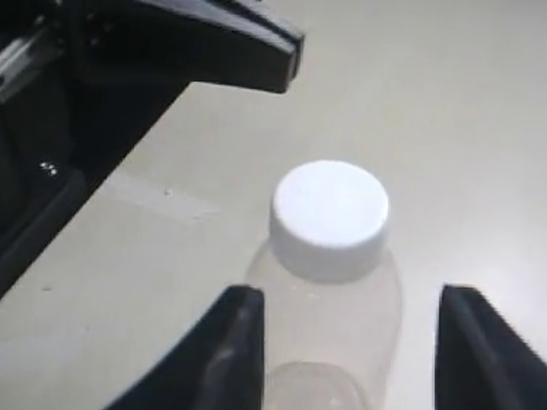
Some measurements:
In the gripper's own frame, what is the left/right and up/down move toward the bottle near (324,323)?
Left: 1.0 cm; down: 6.7 cm

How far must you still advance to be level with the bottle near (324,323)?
10.2 cm

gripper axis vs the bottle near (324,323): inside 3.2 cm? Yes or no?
No

